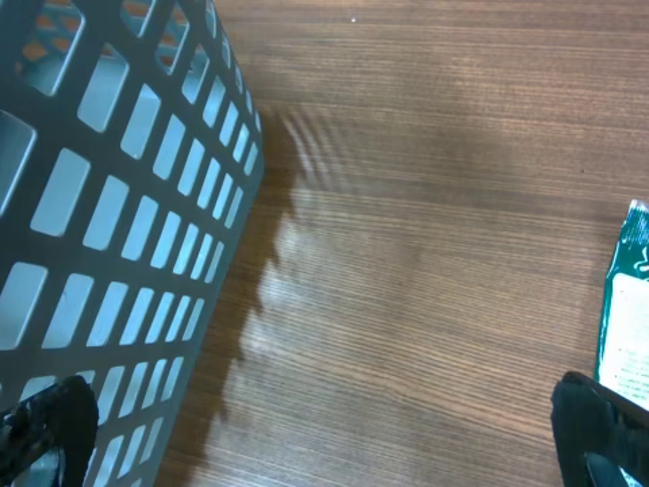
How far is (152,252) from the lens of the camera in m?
0.22

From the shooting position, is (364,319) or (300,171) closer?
(364,319)

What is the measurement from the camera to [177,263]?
27.6 cm

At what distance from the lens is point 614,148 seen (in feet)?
0.94

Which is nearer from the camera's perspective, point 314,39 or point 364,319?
point 364,319

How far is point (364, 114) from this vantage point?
335 millimetres

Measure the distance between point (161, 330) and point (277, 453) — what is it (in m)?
0.12

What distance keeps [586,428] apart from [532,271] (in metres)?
0.22

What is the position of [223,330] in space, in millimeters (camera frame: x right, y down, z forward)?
(-73, 63, 318)

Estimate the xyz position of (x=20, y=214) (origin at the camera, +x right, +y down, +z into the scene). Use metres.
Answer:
(-0.098, -0.009, 0.142)

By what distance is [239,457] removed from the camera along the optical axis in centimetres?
29.3

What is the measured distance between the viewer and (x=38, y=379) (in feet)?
0.53

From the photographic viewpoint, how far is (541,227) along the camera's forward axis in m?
0.28

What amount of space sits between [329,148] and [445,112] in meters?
0.09

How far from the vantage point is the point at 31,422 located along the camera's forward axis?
7.1 cm

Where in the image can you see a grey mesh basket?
(56, 203)

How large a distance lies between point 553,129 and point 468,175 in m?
0.07

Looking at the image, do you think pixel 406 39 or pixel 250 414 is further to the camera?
pixel 406 39
